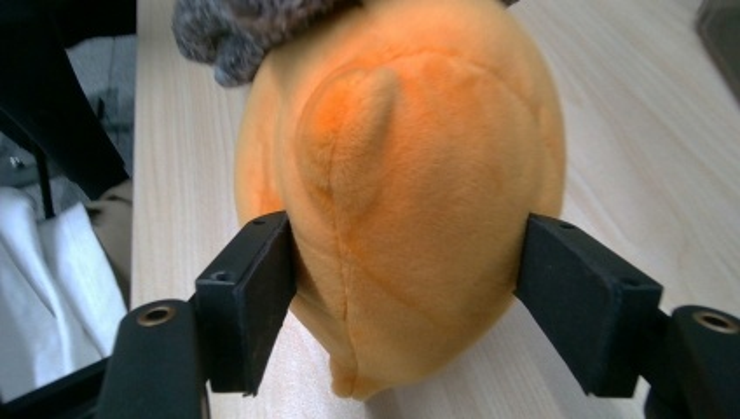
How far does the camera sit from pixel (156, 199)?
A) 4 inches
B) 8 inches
B
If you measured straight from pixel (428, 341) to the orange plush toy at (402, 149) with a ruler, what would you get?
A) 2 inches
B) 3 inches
A
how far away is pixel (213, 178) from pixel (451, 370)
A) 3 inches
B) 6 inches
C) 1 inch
B
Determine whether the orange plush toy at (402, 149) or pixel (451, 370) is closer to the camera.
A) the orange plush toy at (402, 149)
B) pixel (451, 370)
A
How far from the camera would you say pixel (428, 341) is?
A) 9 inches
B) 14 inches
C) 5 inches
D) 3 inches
D
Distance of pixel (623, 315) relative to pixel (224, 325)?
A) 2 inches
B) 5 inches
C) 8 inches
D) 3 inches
D
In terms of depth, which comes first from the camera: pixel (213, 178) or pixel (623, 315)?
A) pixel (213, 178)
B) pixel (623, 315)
B
